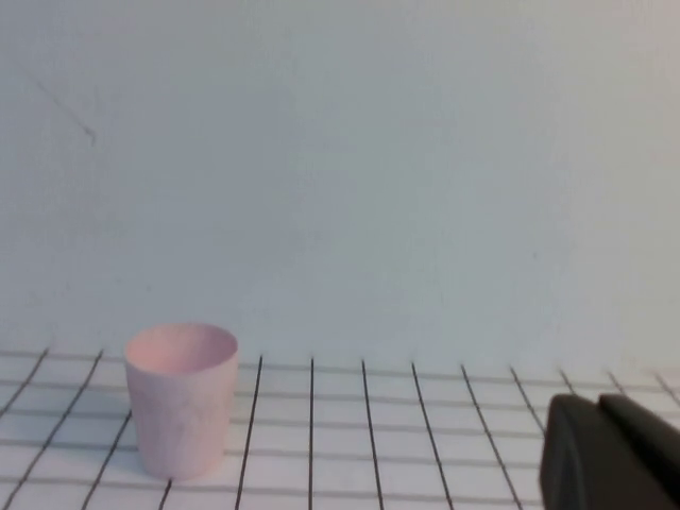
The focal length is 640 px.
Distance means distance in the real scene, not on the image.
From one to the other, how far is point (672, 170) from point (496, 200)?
0.131 m

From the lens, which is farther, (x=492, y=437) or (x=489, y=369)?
(x=489, y=369)

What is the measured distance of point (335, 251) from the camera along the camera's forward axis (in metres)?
0.523

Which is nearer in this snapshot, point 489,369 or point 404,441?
point 404,441

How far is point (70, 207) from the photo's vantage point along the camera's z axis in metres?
0.508

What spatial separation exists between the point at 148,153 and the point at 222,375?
0.204 m

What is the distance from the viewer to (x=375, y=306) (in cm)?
53.4

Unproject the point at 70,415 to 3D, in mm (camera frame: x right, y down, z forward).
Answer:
(-180, 107, 447)

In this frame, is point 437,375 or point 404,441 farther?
point 437,375

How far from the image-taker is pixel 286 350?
54.6 cm

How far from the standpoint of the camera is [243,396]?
1.578 ft

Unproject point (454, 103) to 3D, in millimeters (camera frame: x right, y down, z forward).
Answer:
(92, -119, 483)

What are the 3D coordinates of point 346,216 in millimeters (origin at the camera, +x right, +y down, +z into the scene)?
(12, -37, 513)

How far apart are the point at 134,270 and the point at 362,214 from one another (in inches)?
7.57

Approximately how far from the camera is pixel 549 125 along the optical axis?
1.585 ft

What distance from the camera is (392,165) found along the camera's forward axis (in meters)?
0.498

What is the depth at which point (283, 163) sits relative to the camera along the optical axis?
1.635 feet

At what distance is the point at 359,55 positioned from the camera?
0.473 meters

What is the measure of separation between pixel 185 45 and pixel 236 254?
0.537ft

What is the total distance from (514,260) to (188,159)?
271 mm

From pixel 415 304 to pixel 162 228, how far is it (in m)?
0.216
